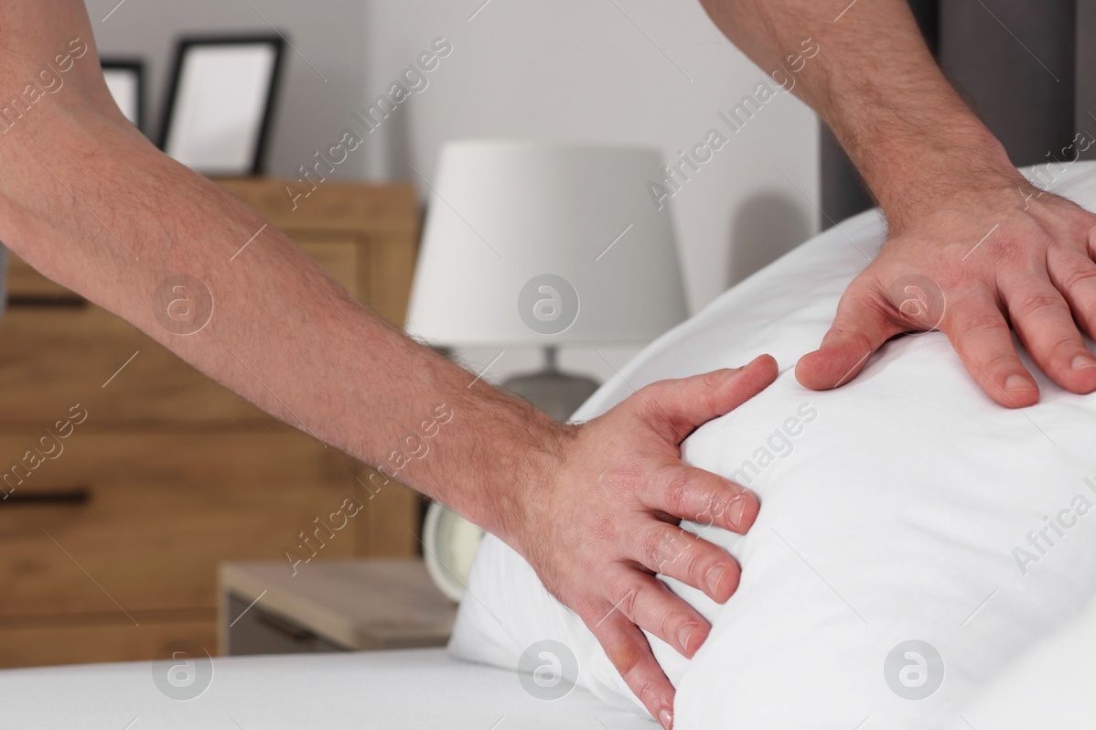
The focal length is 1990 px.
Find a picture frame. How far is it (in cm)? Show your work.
Position in the image: (223, 102)
Edge pixels: (201, 171), (243, 34)
Apparent size = sqrt((243 - 201)^2 + (171 - 34)^2) = 143 px
Real size: about 18.0 cm
Distance = focal length * real size / apparent size = 1990 * 18.0 / 143 = 250.5 cm
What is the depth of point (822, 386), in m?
1.021
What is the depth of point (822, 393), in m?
1.018
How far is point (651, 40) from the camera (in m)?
1.814
